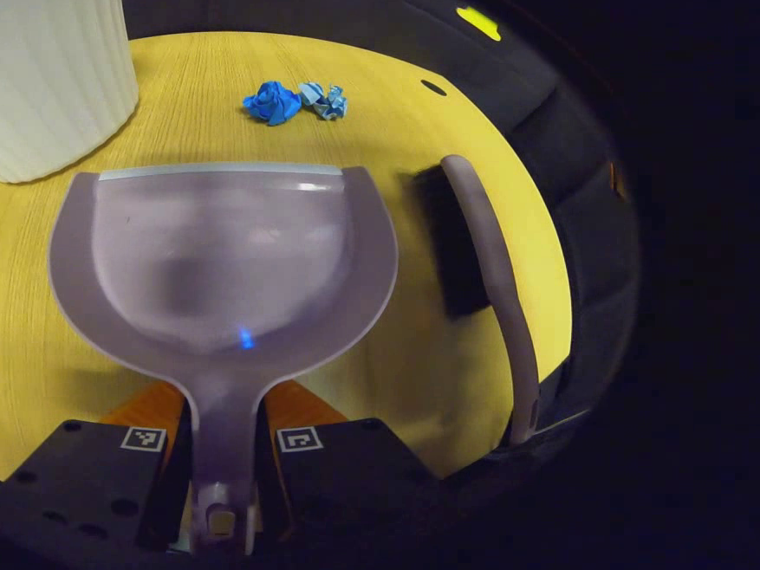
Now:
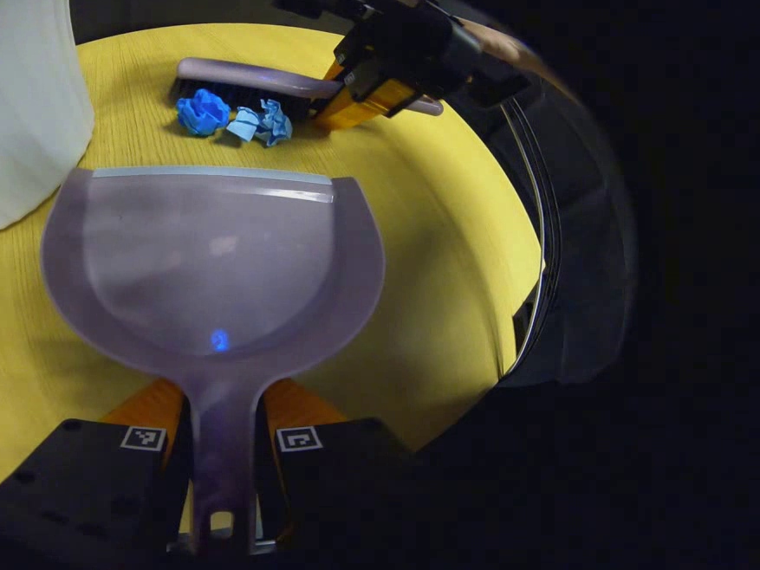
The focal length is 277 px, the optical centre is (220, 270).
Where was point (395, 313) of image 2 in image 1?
[380, 373]
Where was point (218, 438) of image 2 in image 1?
on the gripper
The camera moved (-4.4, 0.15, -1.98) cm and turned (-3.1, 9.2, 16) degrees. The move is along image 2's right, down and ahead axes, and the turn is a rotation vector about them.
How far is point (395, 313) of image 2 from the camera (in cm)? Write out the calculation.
In image 1: (380, 373)
Lens distortion: too large to triangulate
Depth ≈ 18.8 cm
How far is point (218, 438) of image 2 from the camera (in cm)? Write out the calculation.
In image 1: it moves with the camera, so can't triangulate
Depth ≈ 9.7 cm
